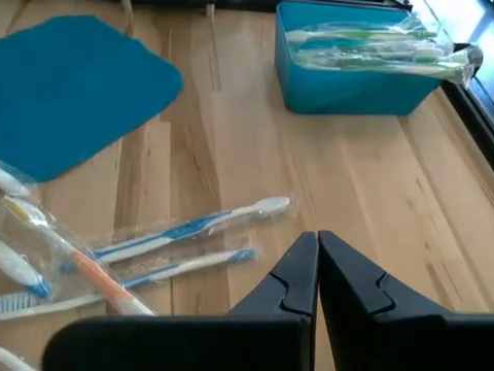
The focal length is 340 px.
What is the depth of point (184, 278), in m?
0.258
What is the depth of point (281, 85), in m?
0.391
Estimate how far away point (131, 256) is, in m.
0.257
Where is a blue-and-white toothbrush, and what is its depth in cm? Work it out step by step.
Location: (273, 205)
Edge pixels: (94, 258), (290, 201)
Size in the image = sqrt((290 - 94)^2 + (258 - 201)^2) = 204 px
Physical size ≈ 16.1 cm
Distance = focal length * physical size / size in the image = 340 * 16.1 / 204 = 26.8 cm
